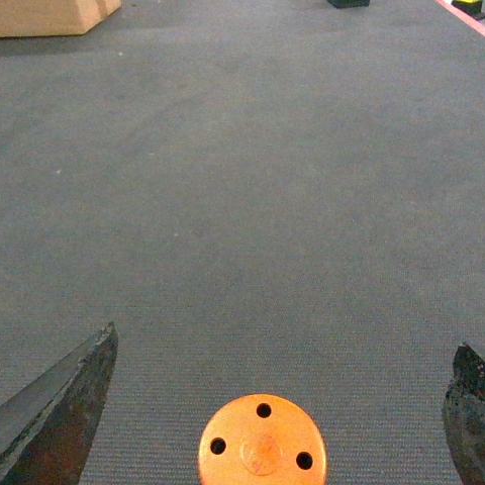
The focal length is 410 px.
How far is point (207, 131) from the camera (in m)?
0.50
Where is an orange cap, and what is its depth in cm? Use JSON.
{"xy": [260, 440], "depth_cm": 14.3}
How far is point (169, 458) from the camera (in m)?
0.22
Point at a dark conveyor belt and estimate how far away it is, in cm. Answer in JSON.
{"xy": [291, 189], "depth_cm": 39.5}
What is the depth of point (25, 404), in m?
0.07
